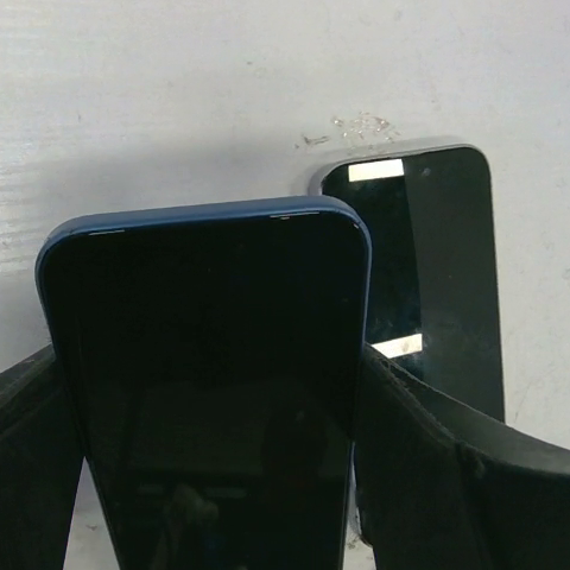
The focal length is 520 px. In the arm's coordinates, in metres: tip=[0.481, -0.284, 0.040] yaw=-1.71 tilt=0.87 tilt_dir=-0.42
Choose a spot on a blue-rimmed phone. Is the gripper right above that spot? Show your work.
Blue-rimmed phone: at (204, 285)
Where the gripper would land: (219, 349)
Offset right in the picture ≈ -0.014 m
Offset up in the picture ≈ 0.021 m
Picture right, in the arm's axes = (cos(yaw), sin(yaw)) = (cos(-1.71), sin(-1.71)) = (-0.139, -0.990)
Picture up, in the arm's axes = (-sin(yaw), cos(yaw)) = (0.990, -0.139)
Move = offset right × picture right + offset up × picture up = -0.014 × (-0.139, -0.990) + 0.021 × (0.990, -0.139) = (0.023, 0.011) m
Target = tip + move = (0.481, -0.284) + (0.023, 0.011) = (0.504, -0.273) m
Distance to move = √(0.023² + 0.011²) = 0.025 m
Lined up (within 0.02 m)? 0.025 ≥ 0.02, so no
